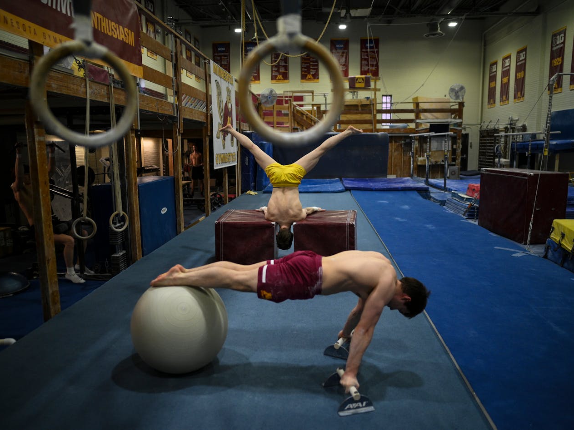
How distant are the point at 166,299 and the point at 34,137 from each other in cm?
184

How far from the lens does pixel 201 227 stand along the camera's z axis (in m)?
6.72

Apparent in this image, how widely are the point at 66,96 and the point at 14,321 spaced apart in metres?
2.18

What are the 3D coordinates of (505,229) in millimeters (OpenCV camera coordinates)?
(3315, 221, 6068)

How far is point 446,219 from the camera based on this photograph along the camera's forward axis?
7248 mm

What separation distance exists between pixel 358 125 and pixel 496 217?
8.22m

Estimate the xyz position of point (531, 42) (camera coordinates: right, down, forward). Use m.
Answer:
(8.70, -6.12, 14.21)

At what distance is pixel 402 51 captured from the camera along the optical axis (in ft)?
58.5

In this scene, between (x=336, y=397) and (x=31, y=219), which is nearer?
(x=336, y=397)

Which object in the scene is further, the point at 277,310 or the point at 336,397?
the point at 277,310

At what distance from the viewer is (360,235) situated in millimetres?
5856

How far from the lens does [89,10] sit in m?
1.16

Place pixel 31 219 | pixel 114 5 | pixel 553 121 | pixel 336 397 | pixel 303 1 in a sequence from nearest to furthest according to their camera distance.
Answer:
pixel 336 397 → pixel 114 5 → pixel 31 219 → pixel 553 121 → pixel 303 1

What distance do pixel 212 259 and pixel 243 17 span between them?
2.80 meters

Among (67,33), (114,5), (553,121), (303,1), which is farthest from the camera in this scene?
(303,1)

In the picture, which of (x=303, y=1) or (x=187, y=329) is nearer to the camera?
(x=187, y=329)

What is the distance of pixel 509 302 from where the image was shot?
370 cm

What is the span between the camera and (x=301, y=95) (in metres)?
17.5

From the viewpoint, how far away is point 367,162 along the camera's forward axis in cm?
1197

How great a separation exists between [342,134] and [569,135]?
36.9 ft

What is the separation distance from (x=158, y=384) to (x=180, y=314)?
1.51ft

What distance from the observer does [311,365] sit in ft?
8.53

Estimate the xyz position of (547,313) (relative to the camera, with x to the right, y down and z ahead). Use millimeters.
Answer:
(2250, 848, 3460)
